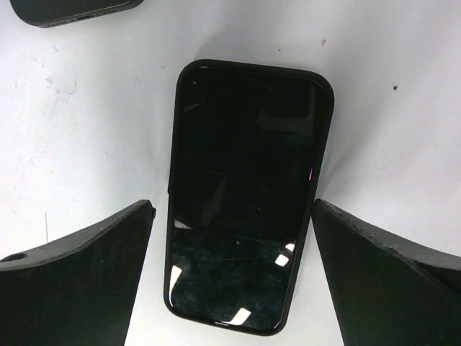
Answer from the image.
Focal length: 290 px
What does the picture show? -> A glossy black, phone-like rectangular object lies on a whitish surface between two dark gripper fingers, with part of another black object at the top left.
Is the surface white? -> Yes, it's whitish.
Tell me the sideways distance I'd have to cover to line up with the black phone case at (248, 194). In millimetres, please. Use signs: + is right. -> 10
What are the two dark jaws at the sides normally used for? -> They are used for gripping and holding objects.
